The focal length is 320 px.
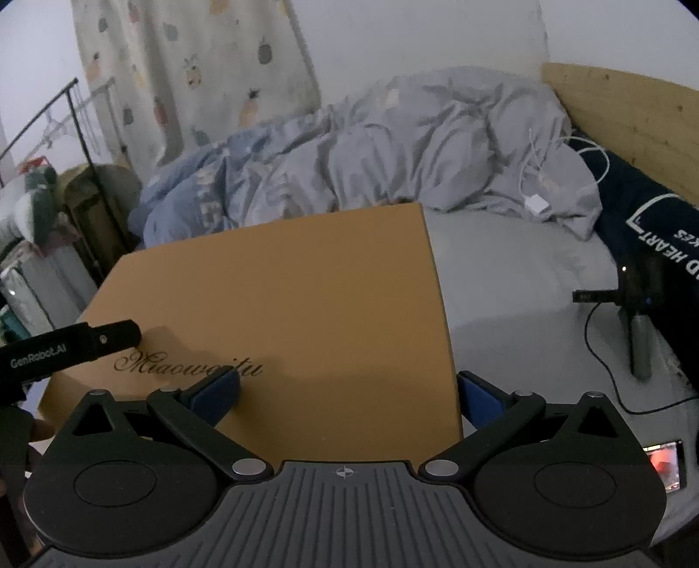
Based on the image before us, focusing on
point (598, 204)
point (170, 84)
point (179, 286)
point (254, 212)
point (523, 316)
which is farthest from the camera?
point (170, 84)

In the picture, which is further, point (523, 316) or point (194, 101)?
point (194, 101)

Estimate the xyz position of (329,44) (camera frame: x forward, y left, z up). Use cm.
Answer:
(104.7, 6.8, 99.9)

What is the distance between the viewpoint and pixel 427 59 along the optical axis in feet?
3.453

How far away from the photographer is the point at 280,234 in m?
0.205

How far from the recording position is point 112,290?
0.203m

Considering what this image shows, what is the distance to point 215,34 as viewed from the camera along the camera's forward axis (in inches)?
39.88

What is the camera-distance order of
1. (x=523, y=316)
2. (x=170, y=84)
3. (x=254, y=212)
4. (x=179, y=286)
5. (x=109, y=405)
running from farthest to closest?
(x=170, y=84) → (x=254, y=212) → (x=523, y=316) → (x=179, y=286) → (x=109, y=405)

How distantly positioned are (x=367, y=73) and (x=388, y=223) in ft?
4.100

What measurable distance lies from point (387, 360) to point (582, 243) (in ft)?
2.369

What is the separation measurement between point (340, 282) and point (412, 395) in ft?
0.230

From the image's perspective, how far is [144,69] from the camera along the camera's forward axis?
1044 mm

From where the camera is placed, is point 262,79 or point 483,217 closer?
point 483,217

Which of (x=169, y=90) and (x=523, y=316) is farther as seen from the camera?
(x=169, y=90)

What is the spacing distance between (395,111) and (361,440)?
1.030 m

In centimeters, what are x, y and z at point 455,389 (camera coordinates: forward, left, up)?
(11.9, -4.2, -3.8)

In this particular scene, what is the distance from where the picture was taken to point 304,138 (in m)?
1.148

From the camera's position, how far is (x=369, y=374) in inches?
5.15

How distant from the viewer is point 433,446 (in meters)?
0.106

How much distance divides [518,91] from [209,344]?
4.000 ft

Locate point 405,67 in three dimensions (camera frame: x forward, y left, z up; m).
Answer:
(1.084, -0.239, 0.905)

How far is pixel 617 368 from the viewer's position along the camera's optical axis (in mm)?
352

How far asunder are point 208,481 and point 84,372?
0.578 ft
